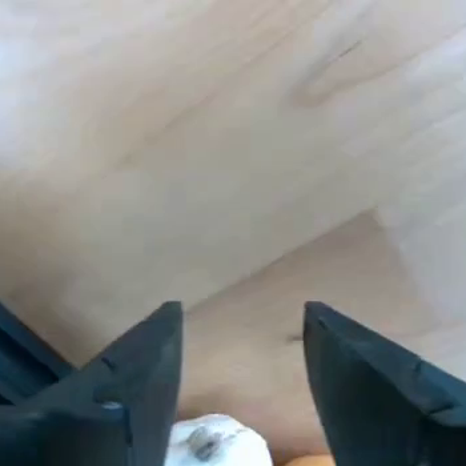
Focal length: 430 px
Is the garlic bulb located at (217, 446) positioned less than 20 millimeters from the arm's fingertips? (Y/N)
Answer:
N
